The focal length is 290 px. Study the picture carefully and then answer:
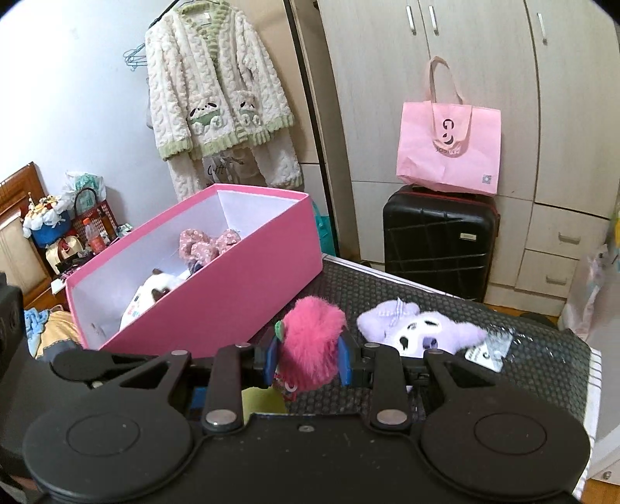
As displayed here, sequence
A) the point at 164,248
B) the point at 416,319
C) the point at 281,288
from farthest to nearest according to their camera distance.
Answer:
the point at 164,248
the point at 281,288
the point at 416,319

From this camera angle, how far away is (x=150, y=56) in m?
0.695

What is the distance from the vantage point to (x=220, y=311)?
26.8 cm

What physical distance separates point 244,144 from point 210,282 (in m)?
0.930

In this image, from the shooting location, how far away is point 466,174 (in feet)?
2.261

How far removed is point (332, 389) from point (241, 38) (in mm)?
1209

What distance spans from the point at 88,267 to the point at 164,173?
4.411 feet

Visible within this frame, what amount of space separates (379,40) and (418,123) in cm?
31.8

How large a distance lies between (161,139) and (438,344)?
39.46 inches

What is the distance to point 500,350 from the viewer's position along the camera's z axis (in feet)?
0.737

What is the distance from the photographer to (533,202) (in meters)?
0.725

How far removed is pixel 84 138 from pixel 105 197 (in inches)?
13.68

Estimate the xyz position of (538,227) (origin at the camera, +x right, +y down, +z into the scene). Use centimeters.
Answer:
(81.1, -14.3, 75.4)

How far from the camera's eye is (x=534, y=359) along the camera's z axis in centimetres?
20.4

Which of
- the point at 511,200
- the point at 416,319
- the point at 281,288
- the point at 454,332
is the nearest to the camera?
the point at 454,332

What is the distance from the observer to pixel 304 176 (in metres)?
1.326

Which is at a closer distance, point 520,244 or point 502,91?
point 502,91

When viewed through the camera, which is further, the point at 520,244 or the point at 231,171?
the point at 231,171

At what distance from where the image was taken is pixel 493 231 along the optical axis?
0.686 meters

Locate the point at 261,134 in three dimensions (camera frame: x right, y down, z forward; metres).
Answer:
(-0.175, -0.538, 1.063)

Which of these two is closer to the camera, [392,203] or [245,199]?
[245,199]

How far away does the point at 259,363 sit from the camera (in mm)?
99

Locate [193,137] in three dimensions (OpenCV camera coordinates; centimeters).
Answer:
(-39.8, -47.1, 90.3)
